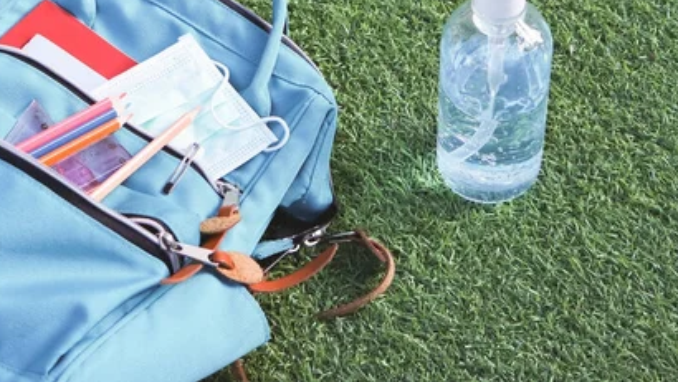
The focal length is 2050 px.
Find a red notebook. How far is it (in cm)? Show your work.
Position in the image: (68, 38)
Opposite edges: (20, 19), (133, 65)
Apparent span = √((133 − 20)² + (65 − 19)²) = 122 px
Real span ≈ 9.1 cm
Depth = focal length × real span / apparent span = 2050 × 9.1 / 122 = 152.9 cm
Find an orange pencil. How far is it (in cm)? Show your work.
Position in the image: (143, 156)
Opposite edges: (93, 199), (202, 108)
Apparent span = √((202 − 93)² + (199 − 108)²) = 142 px
Real span ≈ 10.1 cm
Depth = focal length × real span / apparent span = 2050 × 10.1 / 142 = 145.8 cm
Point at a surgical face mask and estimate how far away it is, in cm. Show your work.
Position in the image: (199, 93)
Opposite edges: (129, 70), (276, 149)
Apparent span = √((276 − 129)² + (149 − 70)²) = 167 px
Real span ≈ 12.4 cm
Depth = focal length × real span / apparent span = 2050 × 12.4 / 167 = 152.2 cm
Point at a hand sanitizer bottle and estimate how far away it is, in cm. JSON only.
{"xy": [493, 85], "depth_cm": 157.6}
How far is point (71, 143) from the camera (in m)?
1.460
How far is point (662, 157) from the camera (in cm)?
163.6
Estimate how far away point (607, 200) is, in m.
1.618
